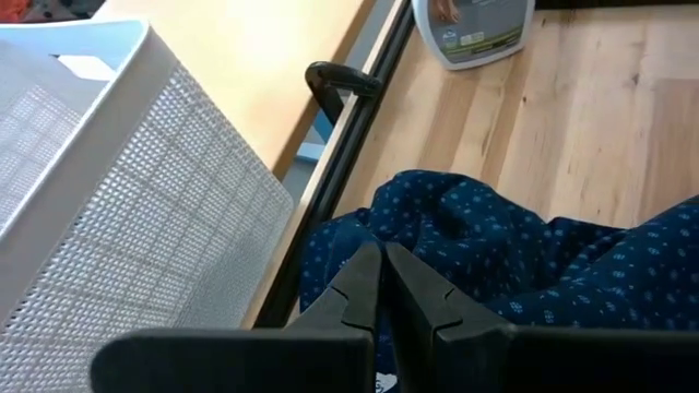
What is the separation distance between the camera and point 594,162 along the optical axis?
286mm

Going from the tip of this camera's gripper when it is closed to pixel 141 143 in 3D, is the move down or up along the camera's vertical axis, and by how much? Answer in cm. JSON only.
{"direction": "up", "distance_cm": 5.1}

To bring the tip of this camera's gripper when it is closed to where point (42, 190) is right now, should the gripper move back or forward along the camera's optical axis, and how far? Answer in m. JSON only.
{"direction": "forward", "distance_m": 0.054}

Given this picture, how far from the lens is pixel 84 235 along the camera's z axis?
0.610 feet

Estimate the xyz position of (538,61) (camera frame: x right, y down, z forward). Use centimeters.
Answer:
(18.3, -13.6, 34.4)

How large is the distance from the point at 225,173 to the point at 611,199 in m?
0.296

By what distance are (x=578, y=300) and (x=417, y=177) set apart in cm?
14.0

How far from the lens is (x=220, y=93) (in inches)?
20.07

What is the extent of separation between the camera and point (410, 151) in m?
0.352

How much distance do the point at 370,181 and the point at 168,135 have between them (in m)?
0.190

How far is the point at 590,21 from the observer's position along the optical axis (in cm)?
34.4

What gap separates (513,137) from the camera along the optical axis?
1.050 ft

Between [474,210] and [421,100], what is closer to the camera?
[474,210]

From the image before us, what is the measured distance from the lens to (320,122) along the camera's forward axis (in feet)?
1.486

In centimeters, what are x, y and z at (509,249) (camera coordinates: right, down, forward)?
(10.8, 3.4, 24.1)

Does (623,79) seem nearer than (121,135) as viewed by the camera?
No

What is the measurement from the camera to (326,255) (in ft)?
0.963

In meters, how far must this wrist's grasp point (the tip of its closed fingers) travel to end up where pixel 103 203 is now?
0.168

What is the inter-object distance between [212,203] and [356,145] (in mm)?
166

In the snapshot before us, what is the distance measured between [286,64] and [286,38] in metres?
0.055

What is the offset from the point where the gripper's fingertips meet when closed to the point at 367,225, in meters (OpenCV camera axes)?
(0.003, 0.003, 0.188)

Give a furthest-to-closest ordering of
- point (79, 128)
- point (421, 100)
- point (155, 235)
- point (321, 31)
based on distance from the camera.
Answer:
point (321, 31) > point (421, 100) > point (155, 235) > point (79, 128)

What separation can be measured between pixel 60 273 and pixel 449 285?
0.201 meters

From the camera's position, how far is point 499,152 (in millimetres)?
318

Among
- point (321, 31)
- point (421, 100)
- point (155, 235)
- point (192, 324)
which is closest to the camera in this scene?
point (155, 235)

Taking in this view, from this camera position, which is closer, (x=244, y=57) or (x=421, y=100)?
(x=421, y=100)

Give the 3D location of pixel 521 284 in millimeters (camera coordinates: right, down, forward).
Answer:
(115, 58, 240)
